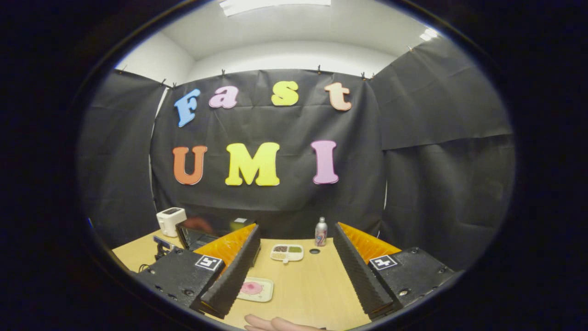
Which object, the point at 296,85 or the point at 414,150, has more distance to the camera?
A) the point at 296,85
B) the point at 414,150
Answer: A)
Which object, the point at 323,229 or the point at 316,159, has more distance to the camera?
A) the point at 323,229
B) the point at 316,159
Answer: B)
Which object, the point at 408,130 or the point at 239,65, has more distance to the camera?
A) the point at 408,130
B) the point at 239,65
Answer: B)
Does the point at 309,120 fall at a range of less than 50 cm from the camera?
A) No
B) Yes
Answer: A)
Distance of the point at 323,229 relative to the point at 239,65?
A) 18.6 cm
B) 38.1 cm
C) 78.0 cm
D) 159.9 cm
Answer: D)
